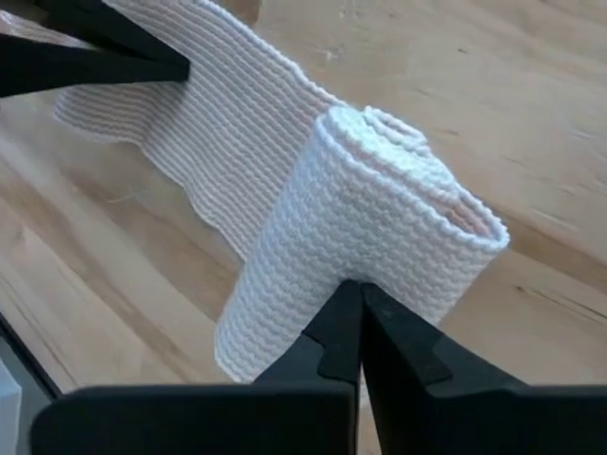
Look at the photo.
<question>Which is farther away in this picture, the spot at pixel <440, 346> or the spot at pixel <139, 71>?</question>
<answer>The spot at pixel <139, 71></answer>
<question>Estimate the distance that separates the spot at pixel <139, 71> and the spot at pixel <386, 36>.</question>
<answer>3.7 inches</answer>
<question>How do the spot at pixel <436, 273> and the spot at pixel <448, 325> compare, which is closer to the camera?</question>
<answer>The spot at pixel <436, 273></answer>
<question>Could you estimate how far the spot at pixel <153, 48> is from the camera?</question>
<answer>6.3 inches</answer>
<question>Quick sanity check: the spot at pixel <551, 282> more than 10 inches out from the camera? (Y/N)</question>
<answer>N</answer>
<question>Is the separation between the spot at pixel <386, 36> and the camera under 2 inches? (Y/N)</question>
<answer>N</answer>
